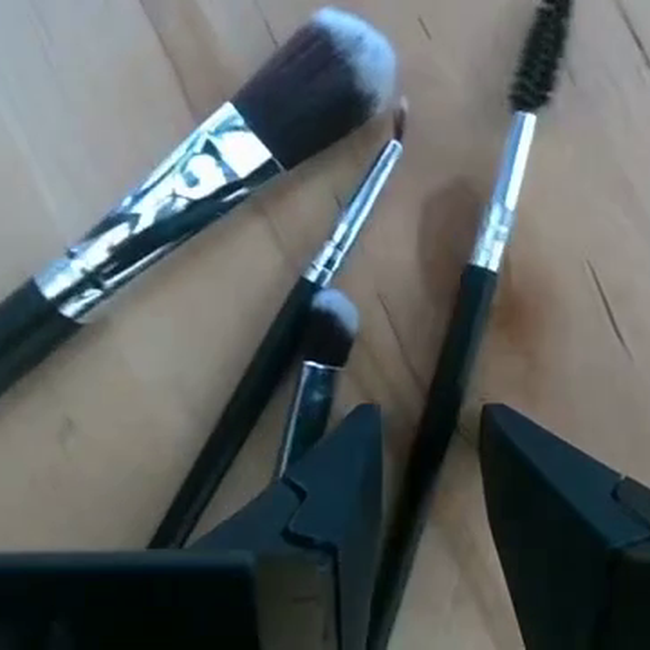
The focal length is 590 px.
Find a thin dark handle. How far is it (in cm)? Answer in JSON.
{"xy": [6, 343], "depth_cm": 10.3}
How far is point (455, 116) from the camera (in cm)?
11.0
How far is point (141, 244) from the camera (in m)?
0.102
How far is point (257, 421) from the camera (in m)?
0.110
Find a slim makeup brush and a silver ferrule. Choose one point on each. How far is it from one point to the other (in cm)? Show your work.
Slim makeup brush: pixel (320, 89), depth ≈ 10.1 cm
Silver ferrule: pixel (222, 163), depth ≈ 10.2 cm
Difference in the image plane ≈ 2.1 cm
Depth difference = 10.2 - 10.1 = 0.1 cm
Total distance = √(difference in the image plane² + depth difference²) = √(2.1² + 0.1²) = 2.1 cm
